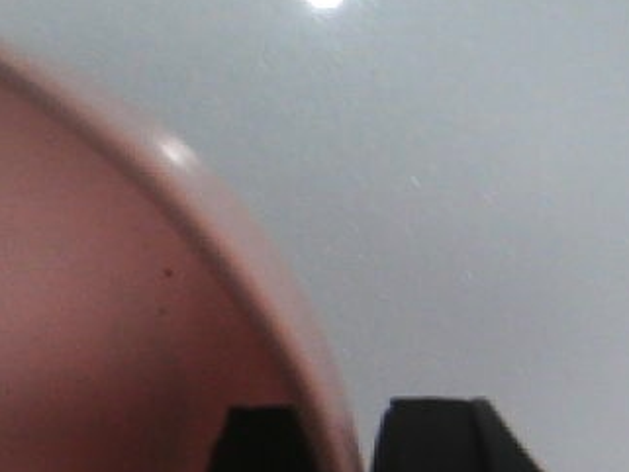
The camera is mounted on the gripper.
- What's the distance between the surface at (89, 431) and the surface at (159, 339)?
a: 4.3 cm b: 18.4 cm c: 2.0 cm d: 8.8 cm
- c
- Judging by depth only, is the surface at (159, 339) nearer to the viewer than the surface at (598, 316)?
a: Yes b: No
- a
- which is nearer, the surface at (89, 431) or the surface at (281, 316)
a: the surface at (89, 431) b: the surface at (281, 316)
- a
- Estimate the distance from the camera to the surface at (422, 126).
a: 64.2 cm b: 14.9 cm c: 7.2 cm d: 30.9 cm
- d
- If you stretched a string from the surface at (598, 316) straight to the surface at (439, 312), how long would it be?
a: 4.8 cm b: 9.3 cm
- a
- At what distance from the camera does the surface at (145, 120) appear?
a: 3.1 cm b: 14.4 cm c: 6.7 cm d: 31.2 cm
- d
